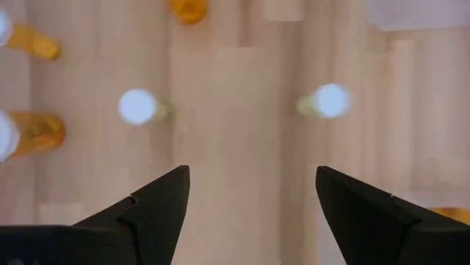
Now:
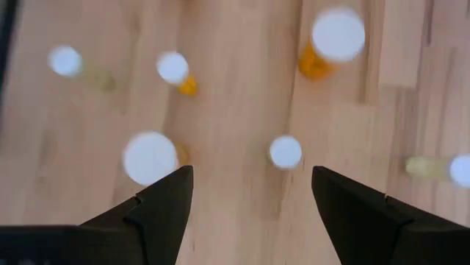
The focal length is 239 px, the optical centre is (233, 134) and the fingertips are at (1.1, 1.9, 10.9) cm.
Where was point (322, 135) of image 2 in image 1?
[208, 84]
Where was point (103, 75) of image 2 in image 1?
out of view
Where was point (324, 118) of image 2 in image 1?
[208, 64]
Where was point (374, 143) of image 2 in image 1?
[262, 87]
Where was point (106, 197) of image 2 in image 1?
out of view
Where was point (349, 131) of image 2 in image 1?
[235, 76]
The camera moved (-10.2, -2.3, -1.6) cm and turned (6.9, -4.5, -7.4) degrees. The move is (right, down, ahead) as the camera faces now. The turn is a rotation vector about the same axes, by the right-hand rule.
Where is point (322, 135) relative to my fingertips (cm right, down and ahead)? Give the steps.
Match in image 1: (208, 84)
Lens distortion: small
With the camera's turn undone = (208, 84) rotated by (-6.9, 4.5, 7.4) degrees = (232, 112)
Disparity in x = 232 - 322 = -90 px
Pixels from centre = 232 - 233 = -1 px
Depth = (focal length · move right - pixels from centre · move ahead) / disparity = (239 · (-10.2) - (-1) · (-1.6)) / (-90) = (-2437.8 - 1.6) / (-90) = -2439.4 / (-90) = 27.1 cm
Right of the camera = (x - centre x) · depth / focal length = (322 - 233) · 27.1 / 239 = 10.1 cm
Down from the camera = (y - centre y) · depth / focal length = (135 - 134) · 27.1 / 239 = 0.1 cm
Offset = (right, down, depth) - fingertips = (10.1, 0.1, 27.1) - (1.1, 1.9, 10.9) = (9.0, -1.8, 16.2) cm
Would closing now pinch that exact spot? no
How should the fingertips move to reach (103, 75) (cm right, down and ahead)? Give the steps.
Match in image 1: out of view, so can't triangulate
Depth by eye ≈ 26.3 cm
Right of the camera ≈ -14.5 cm
Down from the camera ≈ -6.6 cm
Offset = (right, down, depth) - fingertips = (-14.5, -6.6, 26.3) - (1.1, 1.9, 10.9) = (-15.6, -8.5, 15.4) cm
Would closing now pinch that exact spot? no
